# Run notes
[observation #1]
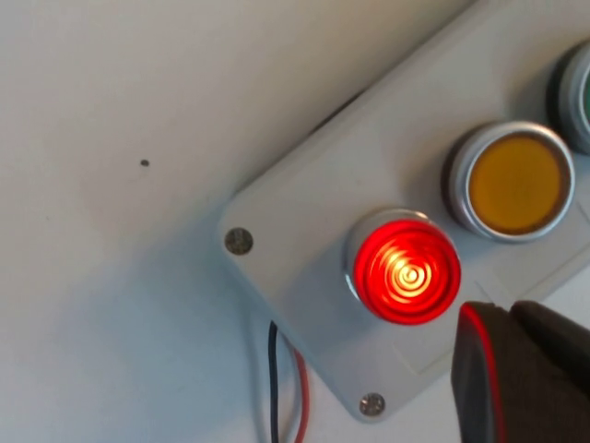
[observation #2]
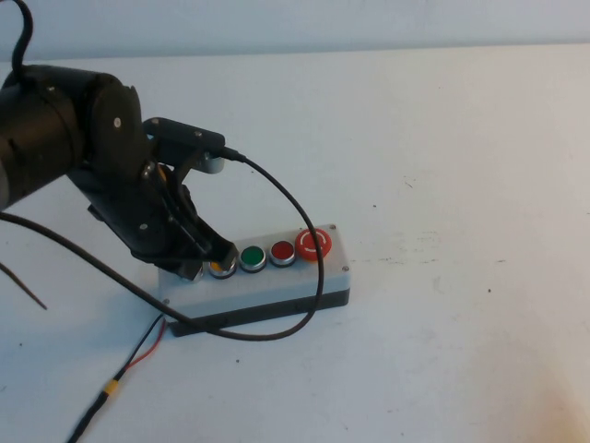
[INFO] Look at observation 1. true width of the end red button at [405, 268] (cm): 2.5
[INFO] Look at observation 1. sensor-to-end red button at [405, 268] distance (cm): 12.9
